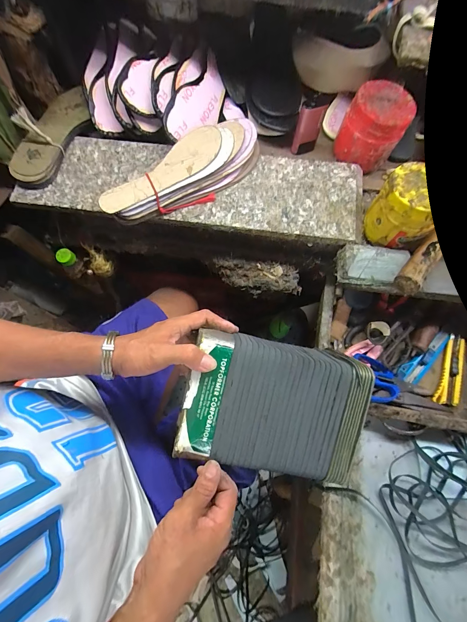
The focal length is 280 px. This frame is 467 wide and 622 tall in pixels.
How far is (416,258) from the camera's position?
407 millimetres

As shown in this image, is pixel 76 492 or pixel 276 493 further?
pixel 276 493

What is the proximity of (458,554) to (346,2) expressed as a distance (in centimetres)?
82.5

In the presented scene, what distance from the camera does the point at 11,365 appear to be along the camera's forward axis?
12.35 inches

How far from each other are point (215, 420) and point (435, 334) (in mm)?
441

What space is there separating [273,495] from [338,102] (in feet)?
3.334

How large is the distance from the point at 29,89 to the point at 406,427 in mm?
888

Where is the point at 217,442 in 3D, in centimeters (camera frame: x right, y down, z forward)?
(-1.9, 15.7, 33.8)

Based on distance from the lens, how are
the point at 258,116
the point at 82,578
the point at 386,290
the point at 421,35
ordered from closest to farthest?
the point at 82,578 → the point at 421,35 → the point at 386,290 → the point at 258,116

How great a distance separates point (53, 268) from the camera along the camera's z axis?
2.484 ft

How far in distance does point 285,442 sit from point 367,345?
0.268 metres

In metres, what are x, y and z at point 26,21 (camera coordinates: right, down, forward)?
(-0.299, -0.418, 0.409)

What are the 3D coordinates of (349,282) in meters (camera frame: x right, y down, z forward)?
(0.186, -0.045, 0.453)

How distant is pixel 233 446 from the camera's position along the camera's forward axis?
34.0cm

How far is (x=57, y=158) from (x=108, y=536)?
57.3cm

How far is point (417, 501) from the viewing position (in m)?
0.450

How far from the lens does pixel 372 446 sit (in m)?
0.507

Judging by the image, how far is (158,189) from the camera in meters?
0.447

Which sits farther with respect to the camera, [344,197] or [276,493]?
[276,493]

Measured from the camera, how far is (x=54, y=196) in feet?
1.570

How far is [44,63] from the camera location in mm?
513

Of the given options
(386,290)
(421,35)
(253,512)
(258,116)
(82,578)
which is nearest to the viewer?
(82,578)
